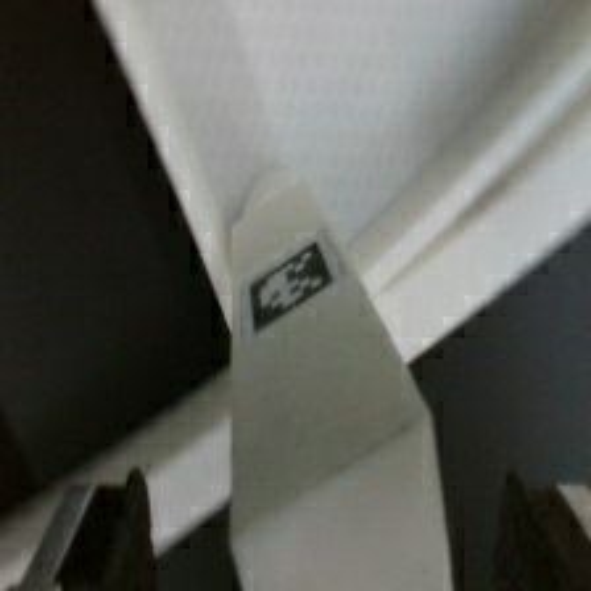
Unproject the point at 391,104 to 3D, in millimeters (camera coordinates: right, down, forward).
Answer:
(41, -47, 185)

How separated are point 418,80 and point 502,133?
1.46 inches

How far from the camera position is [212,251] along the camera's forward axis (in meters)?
0.158

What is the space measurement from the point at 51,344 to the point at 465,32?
0.199m

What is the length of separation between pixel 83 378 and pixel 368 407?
16.4 cm

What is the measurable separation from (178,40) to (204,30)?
0.036 feet

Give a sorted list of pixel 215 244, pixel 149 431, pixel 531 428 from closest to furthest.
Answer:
1. pixel 215 244
2. pixel 149 431
3. pixel 531 428

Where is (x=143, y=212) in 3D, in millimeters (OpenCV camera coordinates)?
(-67, -19, 181)

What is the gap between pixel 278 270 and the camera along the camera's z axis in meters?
0.102

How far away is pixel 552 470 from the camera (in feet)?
0.780

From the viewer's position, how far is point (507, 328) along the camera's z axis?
0.216 meters

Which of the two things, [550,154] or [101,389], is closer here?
[550,154]

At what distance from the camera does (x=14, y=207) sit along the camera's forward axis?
0.173m

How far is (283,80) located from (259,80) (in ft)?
0.033

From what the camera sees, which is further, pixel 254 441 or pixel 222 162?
pixel 222 162

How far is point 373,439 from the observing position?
2.61 inches

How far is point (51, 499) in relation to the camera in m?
0.195

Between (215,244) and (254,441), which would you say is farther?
(215,244)

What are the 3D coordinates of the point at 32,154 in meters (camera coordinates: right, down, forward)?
(-0.109, -0.031, 0.170)

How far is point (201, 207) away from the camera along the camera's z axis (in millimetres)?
156

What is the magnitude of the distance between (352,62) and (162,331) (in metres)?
0.109

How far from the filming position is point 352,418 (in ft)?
0.233

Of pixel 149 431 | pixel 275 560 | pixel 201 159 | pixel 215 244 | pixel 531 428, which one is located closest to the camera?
pixel 275 560
